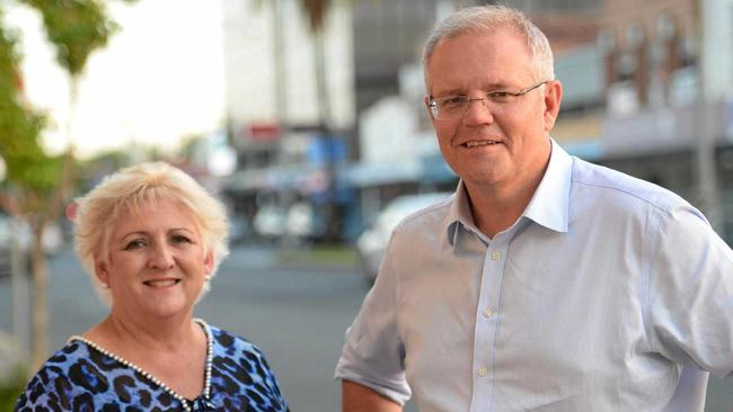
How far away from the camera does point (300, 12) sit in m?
35.6

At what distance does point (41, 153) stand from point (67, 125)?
43 cm

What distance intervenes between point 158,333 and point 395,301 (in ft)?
2.08

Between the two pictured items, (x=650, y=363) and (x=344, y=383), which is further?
(x=344, y=383)

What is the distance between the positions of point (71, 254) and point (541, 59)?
49.1 metres

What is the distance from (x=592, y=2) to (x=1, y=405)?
234 ft

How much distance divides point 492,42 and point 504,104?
0.47ft

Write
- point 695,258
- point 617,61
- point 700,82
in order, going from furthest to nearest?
point 617,61, point 700,82, point 695,258

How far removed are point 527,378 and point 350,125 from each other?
254 feet

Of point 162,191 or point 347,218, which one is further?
point 347,218

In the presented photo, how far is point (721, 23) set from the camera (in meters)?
27.3

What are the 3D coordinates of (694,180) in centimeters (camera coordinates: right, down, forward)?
(851, -66, 2928)

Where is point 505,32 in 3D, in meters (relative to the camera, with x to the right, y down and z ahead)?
(0.32, -0.40, 2.56)

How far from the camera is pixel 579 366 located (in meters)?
2.45

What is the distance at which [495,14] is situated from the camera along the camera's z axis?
2.61 m

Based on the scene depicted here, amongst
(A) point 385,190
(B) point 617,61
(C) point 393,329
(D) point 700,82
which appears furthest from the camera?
(A) point 385,190

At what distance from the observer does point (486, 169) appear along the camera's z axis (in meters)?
2.56

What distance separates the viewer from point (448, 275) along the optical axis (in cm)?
272

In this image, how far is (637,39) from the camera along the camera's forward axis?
106 ft

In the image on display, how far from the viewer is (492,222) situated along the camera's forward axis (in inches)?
104

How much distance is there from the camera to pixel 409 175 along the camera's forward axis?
4403 cm

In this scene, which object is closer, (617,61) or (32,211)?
(32,211)

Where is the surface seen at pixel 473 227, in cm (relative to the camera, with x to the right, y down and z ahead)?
(25, 5, 265)
